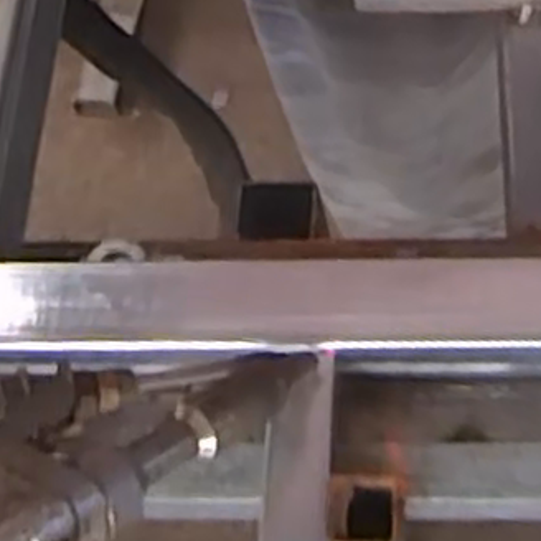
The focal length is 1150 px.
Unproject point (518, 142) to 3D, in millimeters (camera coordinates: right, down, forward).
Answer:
(91, -47, 416)

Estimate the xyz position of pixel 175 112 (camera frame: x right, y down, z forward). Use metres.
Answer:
(-0.070, -0.119, 0.882)

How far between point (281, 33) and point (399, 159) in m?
0.11

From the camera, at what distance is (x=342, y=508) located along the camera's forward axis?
13.11 inches

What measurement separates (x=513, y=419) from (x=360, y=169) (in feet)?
1.47

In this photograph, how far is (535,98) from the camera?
0.42 metres

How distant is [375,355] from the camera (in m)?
0.36

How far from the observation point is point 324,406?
0.35m

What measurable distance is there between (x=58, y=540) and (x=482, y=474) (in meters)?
0.15

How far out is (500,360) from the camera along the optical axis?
359 millimetres

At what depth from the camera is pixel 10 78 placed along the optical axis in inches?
16.29

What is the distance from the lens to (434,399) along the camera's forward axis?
1.228 feet

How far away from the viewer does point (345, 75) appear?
0.69 meters

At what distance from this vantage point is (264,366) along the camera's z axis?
332 mm

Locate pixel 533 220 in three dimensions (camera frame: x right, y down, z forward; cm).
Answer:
(9.3, -1.8, 39.8)
